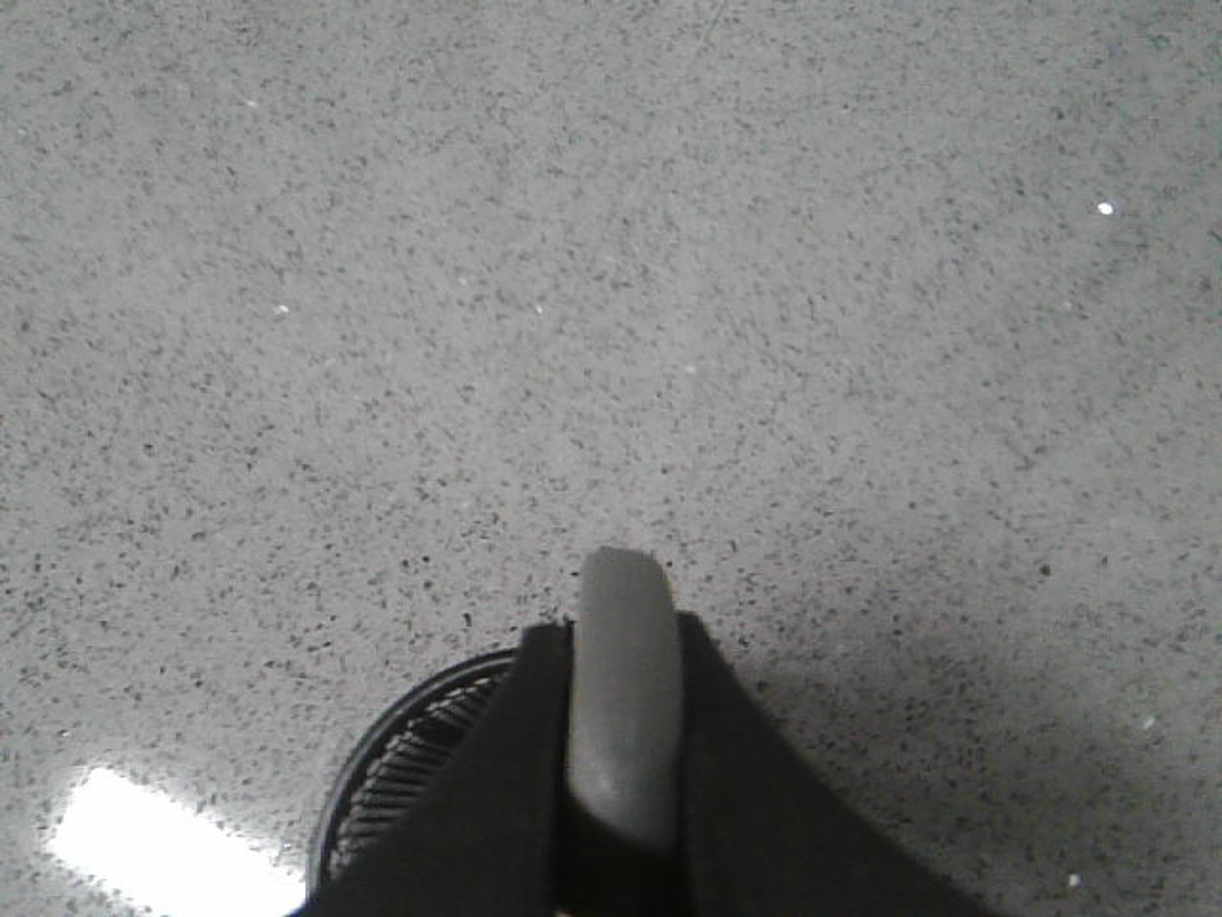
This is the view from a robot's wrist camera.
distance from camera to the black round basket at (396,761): 20 centimeters.
